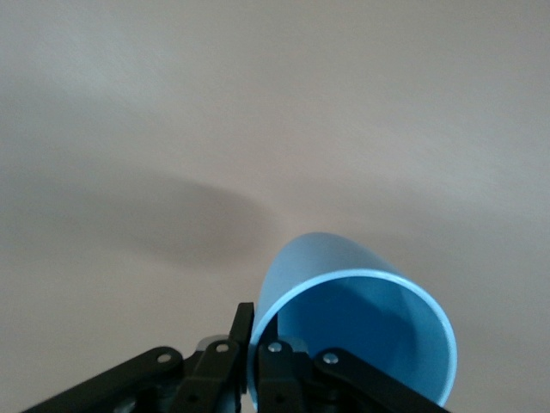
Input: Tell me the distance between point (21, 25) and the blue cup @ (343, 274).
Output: Close to 12.2in.
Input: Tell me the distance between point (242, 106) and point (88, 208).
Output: Close to 6.3in.
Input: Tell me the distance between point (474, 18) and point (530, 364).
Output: Close to 13.7in.
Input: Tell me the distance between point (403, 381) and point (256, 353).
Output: Close to 2.8in.
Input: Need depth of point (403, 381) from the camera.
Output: Roughly 5.8in from the viewpoint.
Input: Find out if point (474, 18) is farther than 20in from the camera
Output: No.
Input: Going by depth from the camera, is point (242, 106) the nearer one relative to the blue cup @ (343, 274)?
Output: No.
